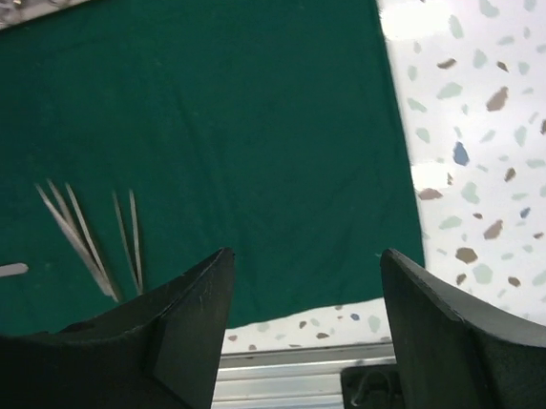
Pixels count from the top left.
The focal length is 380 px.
Q: gripper has to go right for the green cloth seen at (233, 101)?
A: No.
Q: What is the forward (approach-axis) distance from the jaw tips to the green cloth? (Unit: inches)
A: 7.9 in.
